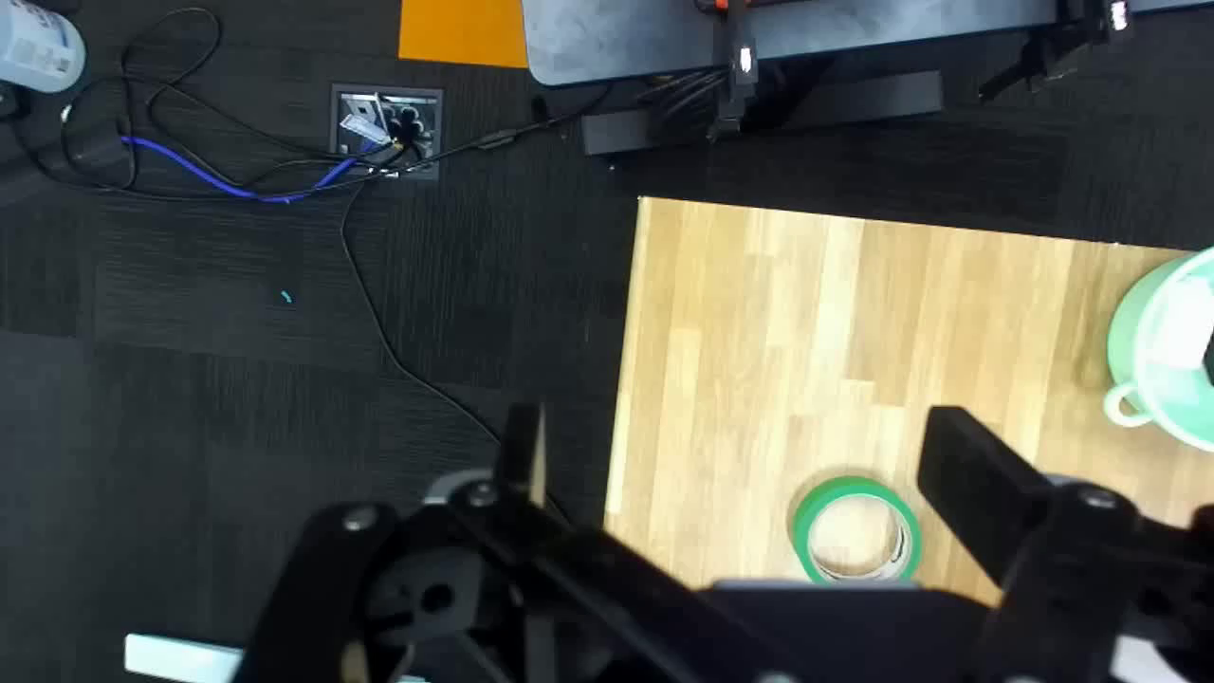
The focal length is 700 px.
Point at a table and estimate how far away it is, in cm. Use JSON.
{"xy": [760, 313], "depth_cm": 58.6}
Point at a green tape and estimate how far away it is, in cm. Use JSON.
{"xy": [805, 526], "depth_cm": 57.6}
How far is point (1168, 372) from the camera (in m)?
0.55
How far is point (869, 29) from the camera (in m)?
0.55
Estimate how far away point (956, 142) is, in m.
1.27
